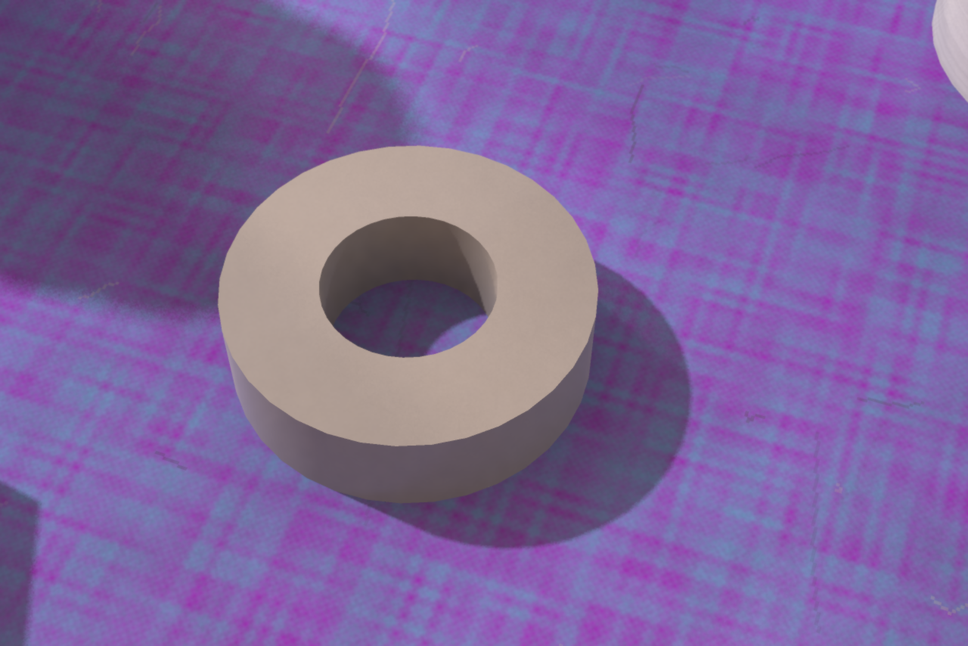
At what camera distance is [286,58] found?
12.64 inches

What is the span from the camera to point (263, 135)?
30.7 centimetres

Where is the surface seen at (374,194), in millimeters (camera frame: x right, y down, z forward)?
(-20, -24, 272)

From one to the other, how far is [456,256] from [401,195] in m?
0.015

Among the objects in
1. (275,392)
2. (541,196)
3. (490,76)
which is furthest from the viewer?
(490,76)

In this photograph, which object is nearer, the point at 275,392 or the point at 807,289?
the point at 275,392

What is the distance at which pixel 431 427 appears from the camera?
0.242 meters

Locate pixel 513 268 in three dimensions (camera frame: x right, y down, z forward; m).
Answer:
(0.005, -0.010, 0.262)

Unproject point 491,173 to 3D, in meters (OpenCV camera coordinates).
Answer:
(0.002, -0.028, 0.276)

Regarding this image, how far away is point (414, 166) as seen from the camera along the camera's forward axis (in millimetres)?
277

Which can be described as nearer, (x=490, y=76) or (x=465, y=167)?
(x=465, y=167)

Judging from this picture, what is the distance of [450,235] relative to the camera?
0.889 feet

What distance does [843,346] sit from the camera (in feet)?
0.904

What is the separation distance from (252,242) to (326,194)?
0.017 metres

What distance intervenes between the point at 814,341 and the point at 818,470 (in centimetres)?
2.9

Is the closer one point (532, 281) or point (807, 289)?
point (532, 281)

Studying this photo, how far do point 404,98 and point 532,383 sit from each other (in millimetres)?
92

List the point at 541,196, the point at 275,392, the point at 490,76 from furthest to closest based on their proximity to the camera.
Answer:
the point at 490,76 > the point at 541,196 > the point at 275,392

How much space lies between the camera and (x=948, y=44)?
0.316 metres

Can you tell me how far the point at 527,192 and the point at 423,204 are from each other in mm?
20

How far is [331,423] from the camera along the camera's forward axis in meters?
0.242

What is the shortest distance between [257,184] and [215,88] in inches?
1.18

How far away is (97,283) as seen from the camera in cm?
28.3
